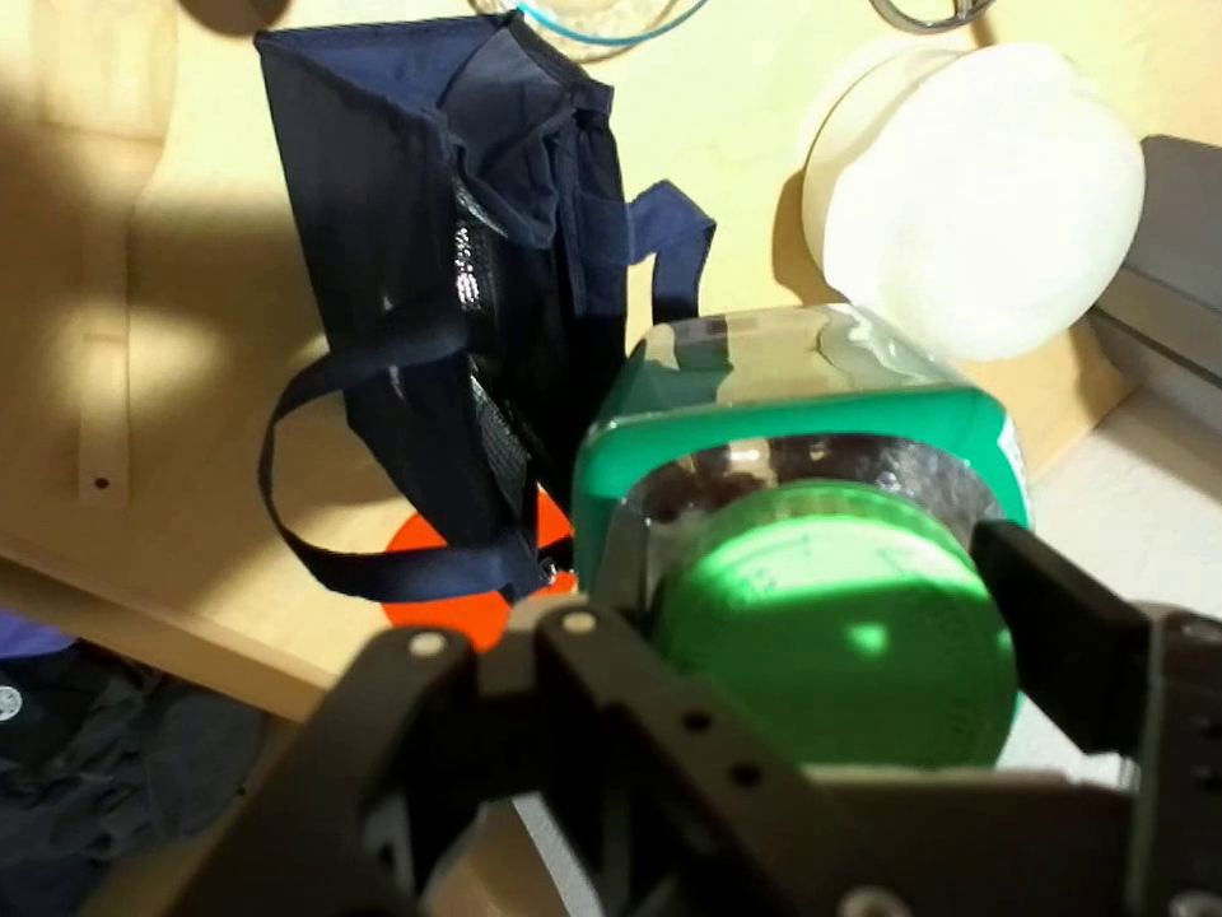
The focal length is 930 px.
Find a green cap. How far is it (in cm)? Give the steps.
Position in the image: (830, 615)
Endpoints: (710, 519), (1001, 747)
Size in the image = √((1001 - 710)² + (747 - 519)²) = 370 px
Actual size ≈ 5.5 cm
Distance from the camera = focal length · actual size / size in the image = 930 · 5.5 / 370 = 13.8 cm
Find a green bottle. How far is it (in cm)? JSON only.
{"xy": [802, 460], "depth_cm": 16.0}
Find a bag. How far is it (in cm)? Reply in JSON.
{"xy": [452, 263], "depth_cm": 35.2}
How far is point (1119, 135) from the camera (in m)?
0.586
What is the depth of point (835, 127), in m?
0.634
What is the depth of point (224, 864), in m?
0.082
